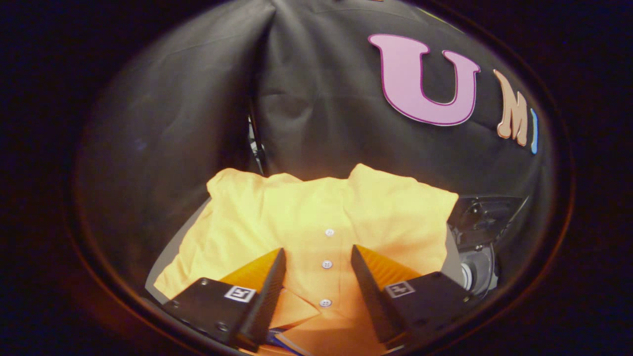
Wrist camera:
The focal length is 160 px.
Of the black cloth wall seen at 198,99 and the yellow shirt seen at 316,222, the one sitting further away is the black cloth wall.
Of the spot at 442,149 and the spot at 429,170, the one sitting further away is the spot at 429,170.
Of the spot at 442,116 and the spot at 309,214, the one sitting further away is the spot at 442,116.
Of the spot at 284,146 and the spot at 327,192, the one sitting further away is the spot at 284,146.
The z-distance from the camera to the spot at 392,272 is 8.2 cm.
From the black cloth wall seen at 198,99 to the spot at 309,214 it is 32.5 cm.
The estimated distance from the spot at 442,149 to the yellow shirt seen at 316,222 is 40.7 cm.
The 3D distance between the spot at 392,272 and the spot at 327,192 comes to 12.3 cm.
